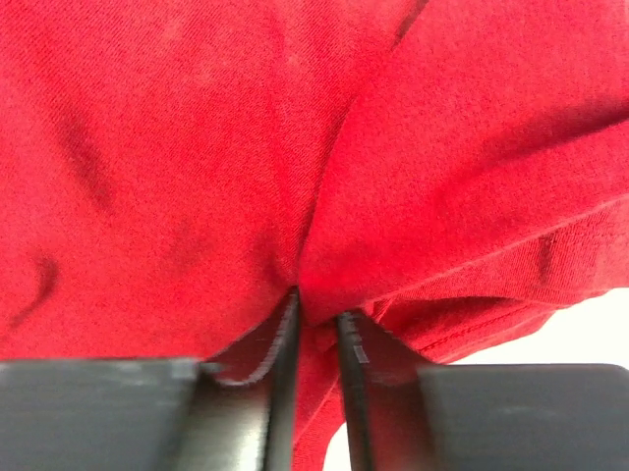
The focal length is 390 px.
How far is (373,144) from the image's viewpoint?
113mm

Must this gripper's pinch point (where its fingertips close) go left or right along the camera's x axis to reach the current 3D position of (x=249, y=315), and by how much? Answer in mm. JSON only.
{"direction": "left", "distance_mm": 26}

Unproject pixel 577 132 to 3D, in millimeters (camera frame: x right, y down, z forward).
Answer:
(73, -31, 110)

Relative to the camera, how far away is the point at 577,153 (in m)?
0.105

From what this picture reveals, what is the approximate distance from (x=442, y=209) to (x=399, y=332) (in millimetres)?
54

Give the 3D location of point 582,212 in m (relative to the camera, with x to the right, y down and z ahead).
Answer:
(0.071, -0.008, 0.104)

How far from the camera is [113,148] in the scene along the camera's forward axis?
117 mm

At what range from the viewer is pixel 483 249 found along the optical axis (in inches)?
4.25

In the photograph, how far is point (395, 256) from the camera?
0.115m

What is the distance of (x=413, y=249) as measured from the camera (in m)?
0.113

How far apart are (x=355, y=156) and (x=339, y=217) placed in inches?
0.74

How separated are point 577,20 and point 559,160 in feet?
0.125

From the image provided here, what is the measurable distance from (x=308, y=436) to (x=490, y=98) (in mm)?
148

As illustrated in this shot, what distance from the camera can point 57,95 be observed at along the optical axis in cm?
10.8

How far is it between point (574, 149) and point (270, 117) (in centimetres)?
8.7

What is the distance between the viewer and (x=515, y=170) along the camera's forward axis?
4.25 inches

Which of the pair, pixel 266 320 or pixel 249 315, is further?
pixel 249 315

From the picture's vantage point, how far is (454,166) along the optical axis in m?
0.112

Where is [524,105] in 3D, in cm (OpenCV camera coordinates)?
(5.7, -3.9, 10.8)

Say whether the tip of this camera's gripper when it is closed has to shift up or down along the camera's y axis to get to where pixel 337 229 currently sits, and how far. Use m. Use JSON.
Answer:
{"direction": "up", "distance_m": 0.022}

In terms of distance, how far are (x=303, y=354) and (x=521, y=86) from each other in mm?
110

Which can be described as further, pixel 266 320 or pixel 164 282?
pixel 164 282

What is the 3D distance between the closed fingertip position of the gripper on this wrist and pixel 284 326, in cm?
4.7

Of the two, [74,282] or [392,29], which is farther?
[74,282]

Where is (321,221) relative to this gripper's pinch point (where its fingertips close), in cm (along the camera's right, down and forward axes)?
(0.1, -2.4, -2.8)
